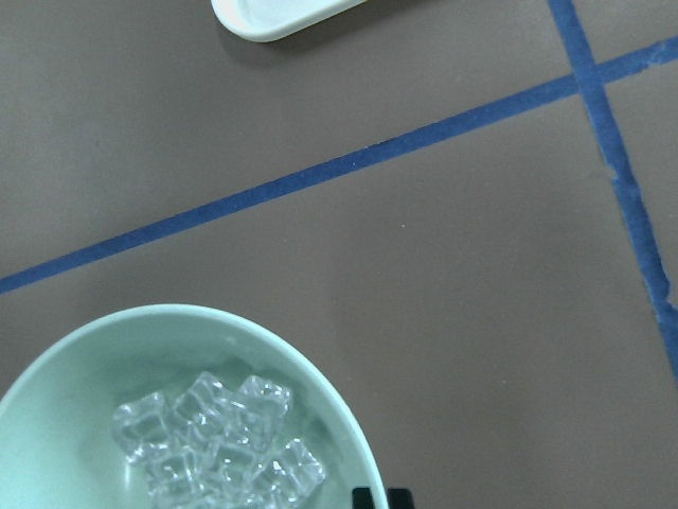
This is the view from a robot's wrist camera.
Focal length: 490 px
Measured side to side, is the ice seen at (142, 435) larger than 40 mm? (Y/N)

N

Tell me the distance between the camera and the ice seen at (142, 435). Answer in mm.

roughly 196 mm

